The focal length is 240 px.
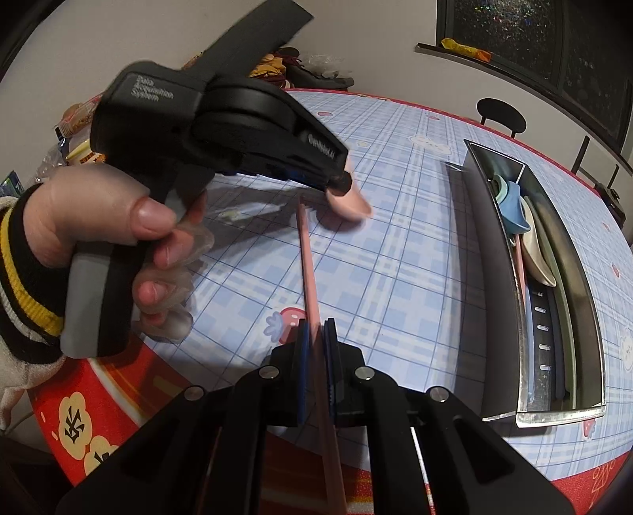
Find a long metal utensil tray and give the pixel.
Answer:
(586, 317)

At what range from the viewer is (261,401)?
6.6 cm

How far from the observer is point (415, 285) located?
0.149m

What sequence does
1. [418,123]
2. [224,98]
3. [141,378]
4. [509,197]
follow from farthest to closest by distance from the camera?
1. [418,123]
2. [509,197]
3. [141,378]
4. [224,98]

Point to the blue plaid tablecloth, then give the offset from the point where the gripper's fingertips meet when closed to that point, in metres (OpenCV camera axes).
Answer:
[396, 258], offset (0.056, -0.040, 0.034)

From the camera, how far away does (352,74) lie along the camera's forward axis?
975 millimetres

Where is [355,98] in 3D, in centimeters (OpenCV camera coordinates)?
(9.1, -36.8, 45.0)

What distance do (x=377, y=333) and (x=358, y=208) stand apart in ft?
0.318

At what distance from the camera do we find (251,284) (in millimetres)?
154

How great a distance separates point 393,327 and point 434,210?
0.122 metres

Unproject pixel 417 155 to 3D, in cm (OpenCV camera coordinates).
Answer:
(13.0, -13.6, 26.6)

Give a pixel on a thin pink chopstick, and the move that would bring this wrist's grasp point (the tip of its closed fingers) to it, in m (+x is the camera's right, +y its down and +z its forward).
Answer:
[307, 254], offset (-0.006, -0.043, 0.036)

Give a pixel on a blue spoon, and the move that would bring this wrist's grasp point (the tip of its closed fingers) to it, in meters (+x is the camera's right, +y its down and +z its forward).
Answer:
[512,202], offset (0.193, -0.096, 0.045)

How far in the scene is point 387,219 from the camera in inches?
7.43

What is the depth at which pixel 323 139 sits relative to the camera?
10.0 centimetres

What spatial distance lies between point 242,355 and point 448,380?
0.379ft

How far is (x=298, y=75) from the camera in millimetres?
801

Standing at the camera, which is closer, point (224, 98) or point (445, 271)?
point (224, 98)

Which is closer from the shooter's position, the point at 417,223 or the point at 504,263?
the point at 504,263

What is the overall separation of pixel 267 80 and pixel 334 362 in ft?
3.055

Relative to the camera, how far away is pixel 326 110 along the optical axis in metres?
0.383
